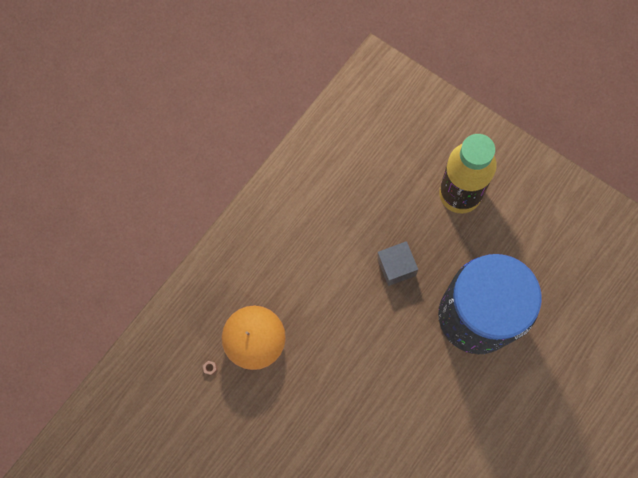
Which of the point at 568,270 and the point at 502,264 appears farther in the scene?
the point at 568,270

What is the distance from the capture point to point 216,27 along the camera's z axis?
1.538 meters

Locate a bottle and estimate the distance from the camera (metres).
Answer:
[468, 174], 0.627 metres

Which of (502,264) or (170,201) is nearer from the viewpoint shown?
(502,264)

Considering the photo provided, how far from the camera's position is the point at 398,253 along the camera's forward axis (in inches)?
26.90

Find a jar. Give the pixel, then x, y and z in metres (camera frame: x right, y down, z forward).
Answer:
(490,303), at (0.145, 0.055, 0.573)

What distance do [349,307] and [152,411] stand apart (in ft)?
0.751

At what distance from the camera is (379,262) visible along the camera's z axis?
0.711 meters

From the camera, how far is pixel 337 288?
2.332ft

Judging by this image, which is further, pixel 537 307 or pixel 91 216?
pixel 91 216

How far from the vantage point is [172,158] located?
1462 mm

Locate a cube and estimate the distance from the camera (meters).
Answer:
(397, 263), 0.681 meters

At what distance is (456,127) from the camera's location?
0.747 meters

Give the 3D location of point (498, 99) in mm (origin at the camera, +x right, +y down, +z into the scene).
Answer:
(384, -297, 1441)

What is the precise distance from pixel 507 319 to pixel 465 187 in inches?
5.56

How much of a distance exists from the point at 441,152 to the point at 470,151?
134 mm

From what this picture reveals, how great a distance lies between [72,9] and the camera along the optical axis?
157.8 centimetres

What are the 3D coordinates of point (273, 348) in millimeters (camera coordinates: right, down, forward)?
(-44, 106, 652)

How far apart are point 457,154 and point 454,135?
121mm

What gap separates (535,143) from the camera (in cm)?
73.6
